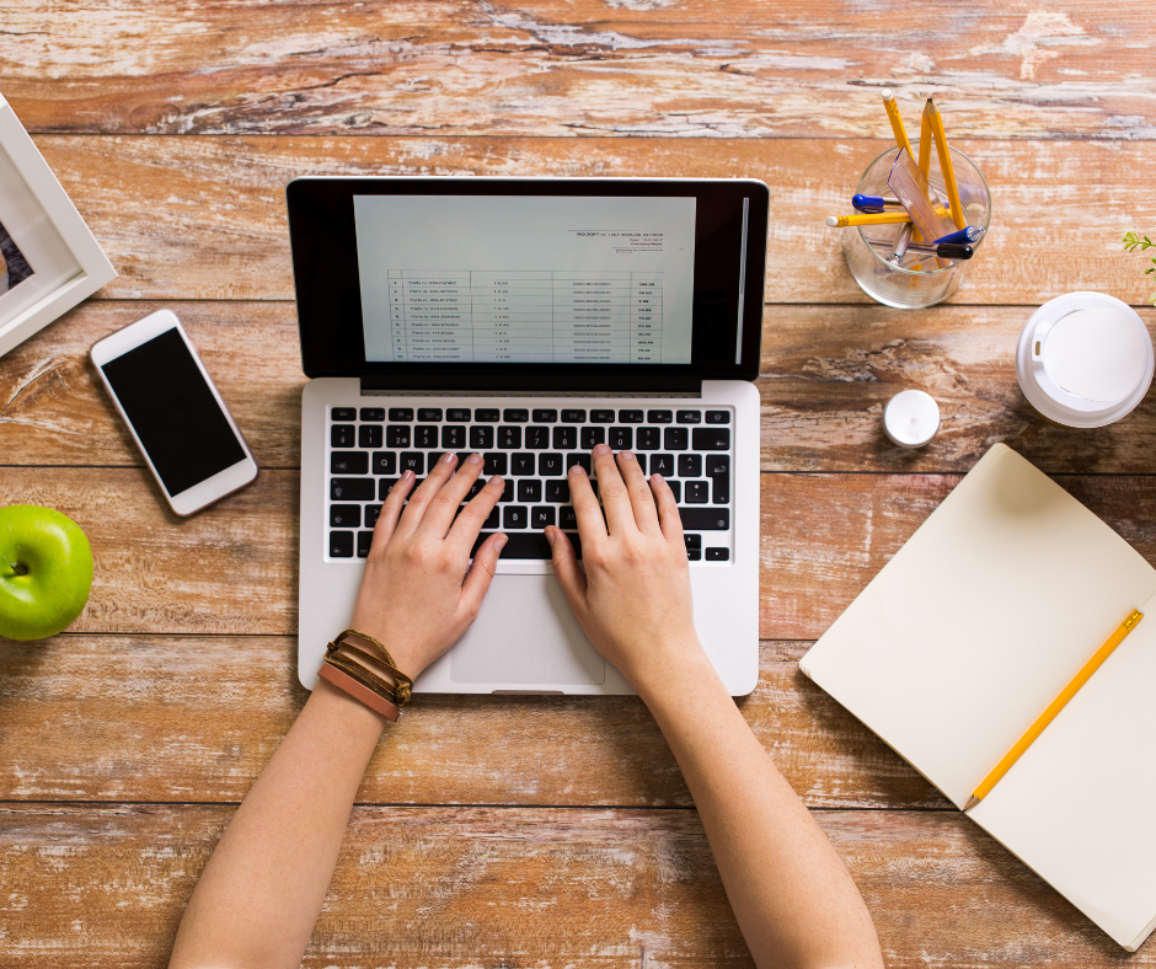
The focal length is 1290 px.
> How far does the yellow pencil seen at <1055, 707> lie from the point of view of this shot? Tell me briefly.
The yellow pencil seen at <1055, 707> sits about 0.846 m away.
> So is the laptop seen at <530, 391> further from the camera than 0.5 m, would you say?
yes
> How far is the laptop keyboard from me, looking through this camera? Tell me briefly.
The camera is 0.865 m from the laptop keyboard.
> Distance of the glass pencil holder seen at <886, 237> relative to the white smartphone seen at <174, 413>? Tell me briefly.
I'd say 0.498 m.
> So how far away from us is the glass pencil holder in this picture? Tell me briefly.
Maybe 0.853 m.
